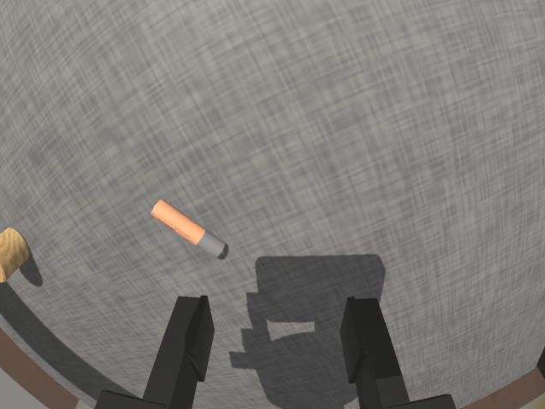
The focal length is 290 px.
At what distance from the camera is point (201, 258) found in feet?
0.554

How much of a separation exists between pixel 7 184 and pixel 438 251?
31.0cm

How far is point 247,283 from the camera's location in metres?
0.176

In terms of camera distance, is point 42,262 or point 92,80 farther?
point 42,262

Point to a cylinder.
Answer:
(4, 255)

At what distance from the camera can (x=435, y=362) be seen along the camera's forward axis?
0.218 metres

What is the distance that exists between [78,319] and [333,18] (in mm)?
298

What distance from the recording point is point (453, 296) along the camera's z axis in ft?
0.587

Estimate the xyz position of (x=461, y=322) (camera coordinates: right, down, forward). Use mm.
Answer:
(158, 99, 192)

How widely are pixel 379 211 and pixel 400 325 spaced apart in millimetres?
105

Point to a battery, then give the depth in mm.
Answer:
(187, 228), 149 mm

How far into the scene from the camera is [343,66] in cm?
12.0

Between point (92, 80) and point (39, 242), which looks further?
point (39, 242)

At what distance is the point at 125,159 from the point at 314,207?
0.106m

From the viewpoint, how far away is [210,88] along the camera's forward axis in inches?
4.98

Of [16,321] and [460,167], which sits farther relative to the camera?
[16,321]

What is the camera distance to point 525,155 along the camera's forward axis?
130mm

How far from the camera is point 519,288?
17.7cm

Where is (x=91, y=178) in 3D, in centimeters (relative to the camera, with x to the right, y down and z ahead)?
(-10.8, -1.5, 14.9)
